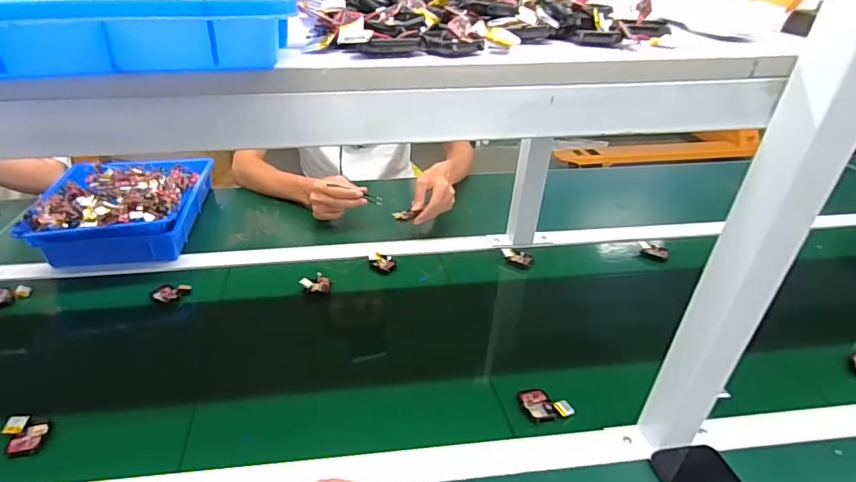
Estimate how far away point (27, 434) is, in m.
0.55
